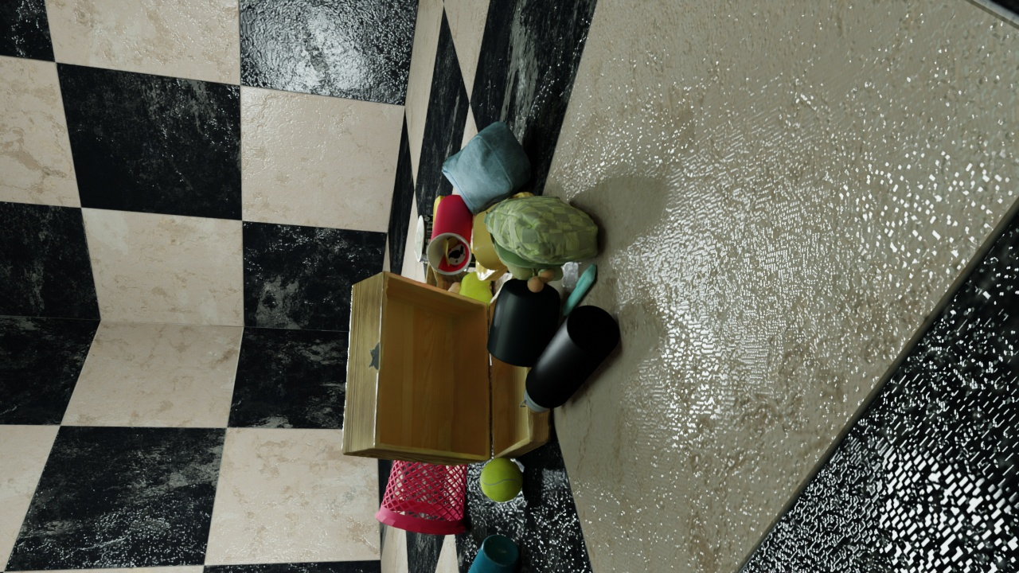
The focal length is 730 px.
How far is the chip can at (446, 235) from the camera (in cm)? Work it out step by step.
Edges: (450, 194), (448, 276)
Real span parallel to the image plane ≈ 13.9 cm
Span in pixels = sqrt((450 - 448)^2 + (276 - 194)^2) = 82 px
Distance from the camera = focal length * real span / span in pixels = 730 * 13.9 / 82 = 123.7 cm
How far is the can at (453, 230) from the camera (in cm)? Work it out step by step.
Edges: (451, 194), (448, 276)
Real span parallel to the image plane ≈ 16.1 cm
Span in pixels = sqrt((451 - 448)^2 + (276 - 194)^2) = 82 px
Distance from the camera = focal length * real span / span in pixels = 730 * 16.1 / 82 = 143.3 cm
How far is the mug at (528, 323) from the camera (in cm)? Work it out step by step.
Edges: (526, 281), (511, 365)
Real span parallel to the image plane ≈ 11.5 cm
Span in pixels = sqrt((526 - 511)^2 + (365 - 281)^2) = 85 px
Distance from the camera = focal length * real span / span in pixels = 730 * 11.5 / 85 = 98.8 cm
